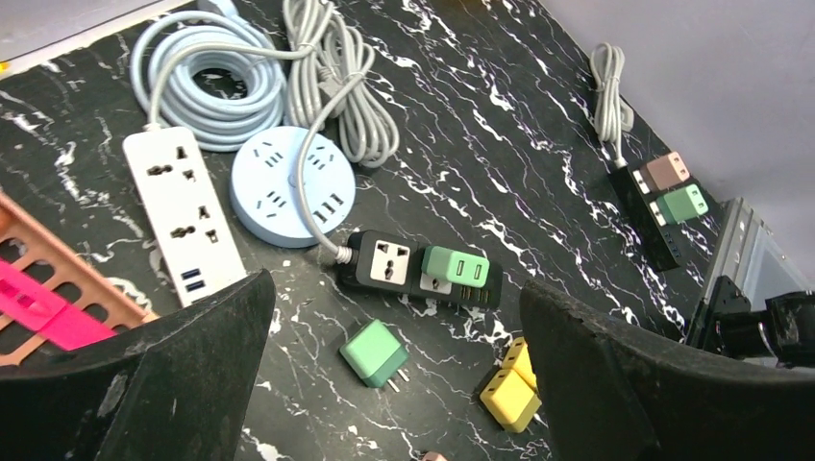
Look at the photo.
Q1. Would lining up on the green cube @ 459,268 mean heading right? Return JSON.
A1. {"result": true}

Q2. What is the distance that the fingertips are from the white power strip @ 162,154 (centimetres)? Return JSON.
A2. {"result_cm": 24.9}

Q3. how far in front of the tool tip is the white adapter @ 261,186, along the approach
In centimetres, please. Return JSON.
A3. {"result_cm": 17.3}

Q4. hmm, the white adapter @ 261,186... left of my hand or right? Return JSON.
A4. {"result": "left"}

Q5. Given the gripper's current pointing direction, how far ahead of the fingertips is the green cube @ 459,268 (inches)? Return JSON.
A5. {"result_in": 4.5}

